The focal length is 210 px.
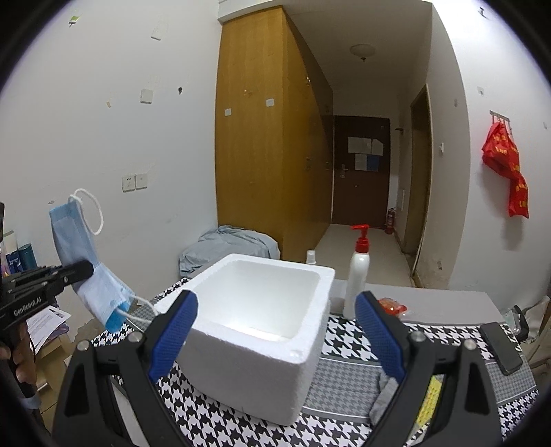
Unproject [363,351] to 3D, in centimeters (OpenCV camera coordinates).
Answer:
(16.0, 21.4, 31.7)

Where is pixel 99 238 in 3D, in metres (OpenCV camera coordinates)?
(-0.919, 0.020, 0.816)

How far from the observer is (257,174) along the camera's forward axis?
152.1 centimetres

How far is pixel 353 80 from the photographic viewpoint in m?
2.659

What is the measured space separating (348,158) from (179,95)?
3.150 metres

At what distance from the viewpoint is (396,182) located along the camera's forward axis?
10.767 ft

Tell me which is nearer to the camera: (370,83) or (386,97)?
(370,83)

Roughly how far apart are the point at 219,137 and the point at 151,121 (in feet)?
2.117

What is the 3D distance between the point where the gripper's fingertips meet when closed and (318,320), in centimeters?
8.5

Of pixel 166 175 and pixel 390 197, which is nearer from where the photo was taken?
pixel 166 175

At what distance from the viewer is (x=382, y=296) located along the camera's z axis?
1.552 ft

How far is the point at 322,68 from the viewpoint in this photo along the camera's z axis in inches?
93.77

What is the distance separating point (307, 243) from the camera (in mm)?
2380

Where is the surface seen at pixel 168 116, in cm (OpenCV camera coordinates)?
(-70.2, -77.2, 109.3)

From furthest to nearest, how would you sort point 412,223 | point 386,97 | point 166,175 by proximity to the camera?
point 386,97 → point 412,223 → point 166,175

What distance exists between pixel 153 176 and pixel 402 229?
310.9cm

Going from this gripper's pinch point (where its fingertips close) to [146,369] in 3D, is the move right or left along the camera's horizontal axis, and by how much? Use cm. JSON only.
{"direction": "left", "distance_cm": 4.8}

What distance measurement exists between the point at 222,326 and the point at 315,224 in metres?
2.558

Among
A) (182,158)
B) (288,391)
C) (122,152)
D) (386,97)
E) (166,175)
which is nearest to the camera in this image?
(288,391)

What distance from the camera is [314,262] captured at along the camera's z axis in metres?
0.449

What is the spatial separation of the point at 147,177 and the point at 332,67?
2890 millimetres

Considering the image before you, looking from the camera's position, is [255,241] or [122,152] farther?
[255,241]

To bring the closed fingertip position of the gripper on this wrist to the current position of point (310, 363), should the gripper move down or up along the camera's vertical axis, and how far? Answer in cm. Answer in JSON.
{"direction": "down", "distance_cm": 8.8}

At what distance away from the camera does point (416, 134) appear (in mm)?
2022

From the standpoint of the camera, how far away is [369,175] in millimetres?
3457

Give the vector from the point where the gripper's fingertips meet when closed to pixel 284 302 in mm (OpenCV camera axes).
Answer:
(13, 73, 195)

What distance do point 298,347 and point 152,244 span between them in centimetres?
127.9
